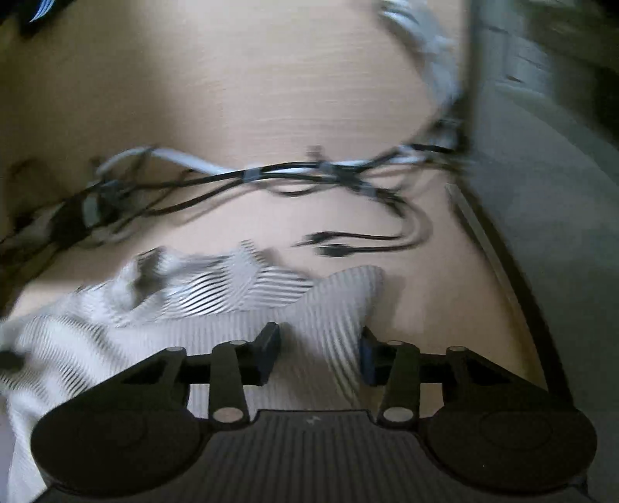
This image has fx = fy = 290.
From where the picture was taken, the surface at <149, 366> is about 0.072 metres away.
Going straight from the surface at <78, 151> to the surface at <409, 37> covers 0.390 metres.
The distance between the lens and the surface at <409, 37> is 0.181 metres.
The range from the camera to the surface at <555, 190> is 0.115 metres.
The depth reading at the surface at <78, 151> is 0.256 metres.
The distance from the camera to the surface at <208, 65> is 0.215 metres.
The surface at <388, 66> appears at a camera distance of 0.220 metres.
